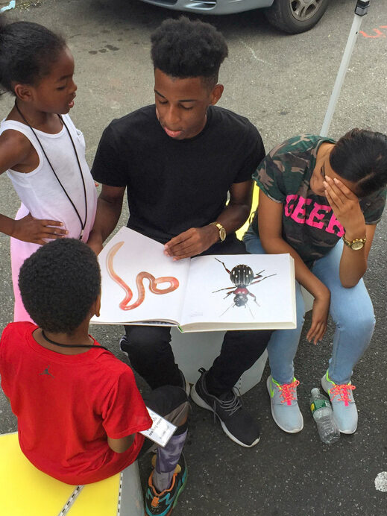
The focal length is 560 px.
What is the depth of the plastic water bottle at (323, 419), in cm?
235.4
